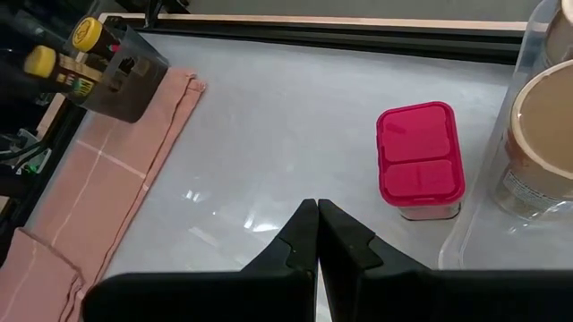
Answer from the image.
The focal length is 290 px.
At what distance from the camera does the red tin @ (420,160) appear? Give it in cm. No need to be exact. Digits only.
18
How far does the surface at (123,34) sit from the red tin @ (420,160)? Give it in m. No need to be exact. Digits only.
0.46
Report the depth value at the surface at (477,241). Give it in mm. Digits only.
222
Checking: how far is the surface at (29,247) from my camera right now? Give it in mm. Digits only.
511
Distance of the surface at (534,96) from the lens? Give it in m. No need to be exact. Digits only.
0.13
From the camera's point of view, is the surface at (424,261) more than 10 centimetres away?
yes
